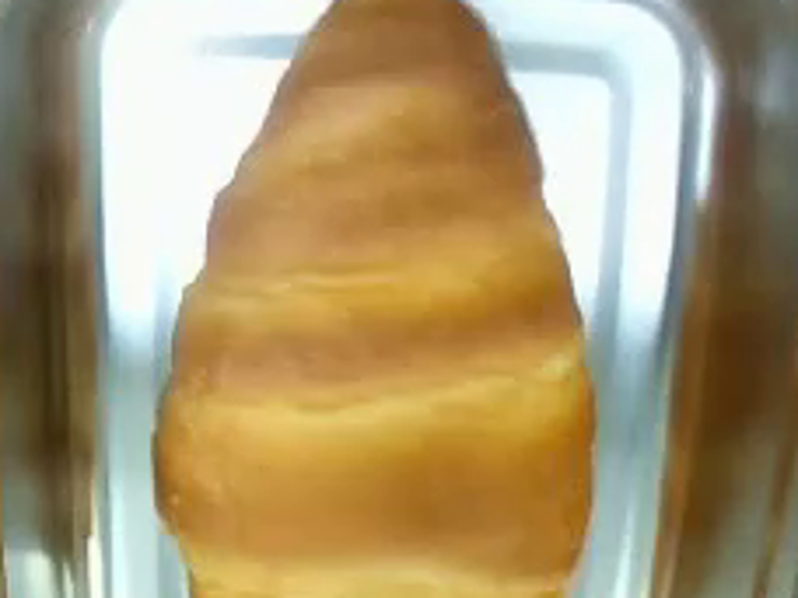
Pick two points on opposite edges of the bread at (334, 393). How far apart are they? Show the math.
Actual span ≈ 6.4 cm
Endpoints: (172, 361), (594, 445)
Span in the image = sqrt((594 - 172)^2 + (445 - 361)^2) = 430 px
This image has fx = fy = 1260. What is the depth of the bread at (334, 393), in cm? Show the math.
Depth = focal length * actual span / span in the image = 1260 * 6.4 / 430 = 18.8 cm
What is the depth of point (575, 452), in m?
0.18
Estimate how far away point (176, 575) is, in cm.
23.6
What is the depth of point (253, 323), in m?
0.18
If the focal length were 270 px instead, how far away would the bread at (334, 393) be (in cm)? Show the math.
Depth = focal length * actual span / span in the image = 270 * 6.4 / 430 = 4.0 cm
